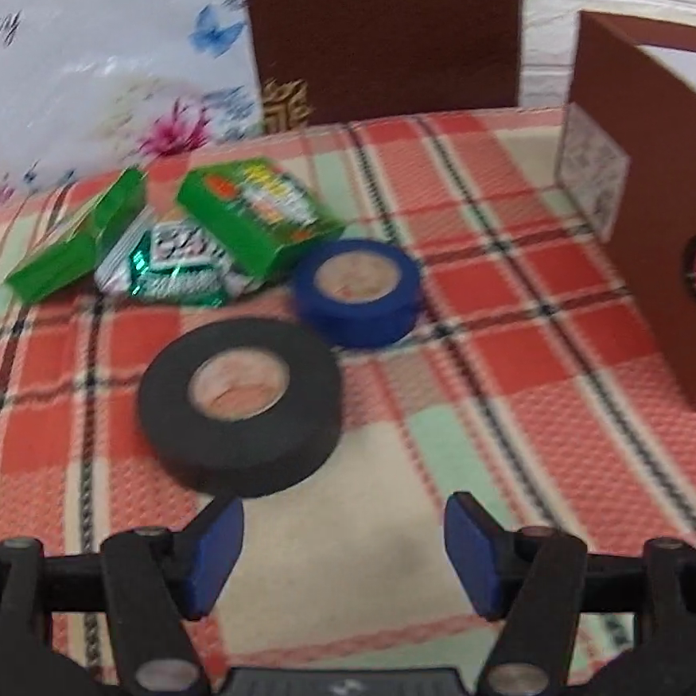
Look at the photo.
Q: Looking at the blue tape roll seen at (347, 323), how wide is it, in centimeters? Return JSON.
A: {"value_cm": 5.5}
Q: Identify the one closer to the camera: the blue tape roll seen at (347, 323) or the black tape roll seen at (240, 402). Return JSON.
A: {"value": "black tape roll"}
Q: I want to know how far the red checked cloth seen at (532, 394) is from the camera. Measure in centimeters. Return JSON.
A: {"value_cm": 22.5}
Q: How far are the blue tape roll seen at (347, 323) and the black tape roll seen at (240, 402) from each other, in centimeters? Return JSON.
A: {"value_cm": 6.0}
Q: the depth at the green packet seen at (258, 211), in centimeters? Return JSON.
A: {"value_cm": 25.5}
